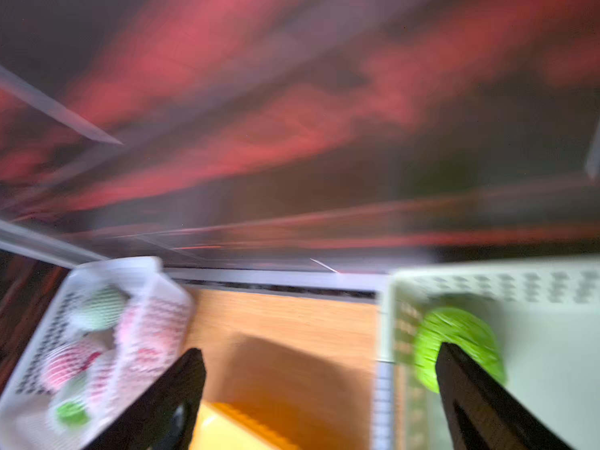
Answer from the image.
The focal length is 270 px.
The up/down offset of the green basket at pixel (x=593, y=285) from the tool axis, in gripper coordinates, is 3.9 cm down.
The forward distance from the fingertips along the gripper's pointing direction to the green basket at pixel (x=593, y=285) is 8.1 cm.
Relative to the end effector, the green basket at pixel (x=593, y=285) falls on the right.
